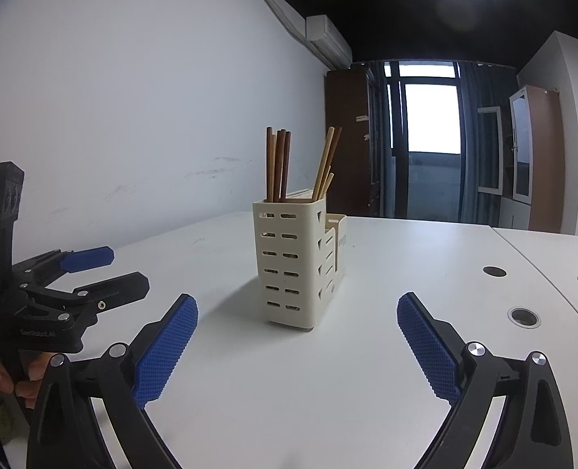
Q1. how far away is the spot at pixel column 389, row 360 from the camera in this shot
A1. 21.6 centimeters

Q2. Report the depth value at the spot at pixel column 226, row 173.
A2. 116.6 centimeters

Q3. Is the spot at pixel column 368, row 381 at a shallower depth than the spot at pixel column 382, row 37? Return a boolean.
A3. true

